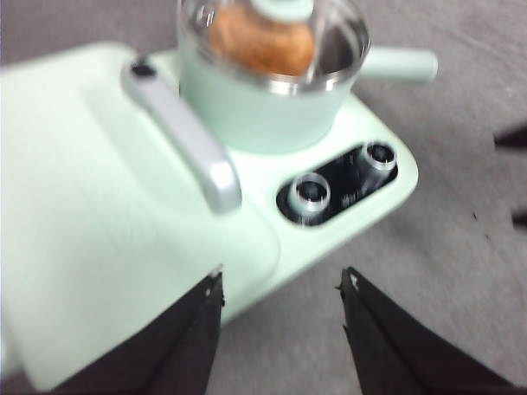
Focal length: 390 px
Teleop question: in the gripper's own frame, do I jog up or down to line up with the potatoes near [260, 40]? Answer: It's up.
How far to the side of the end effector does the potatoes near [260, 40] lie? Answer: My estimate is 0.02 metres to the left.
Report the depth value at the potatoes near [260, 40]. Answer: It's 0.33 metres away.
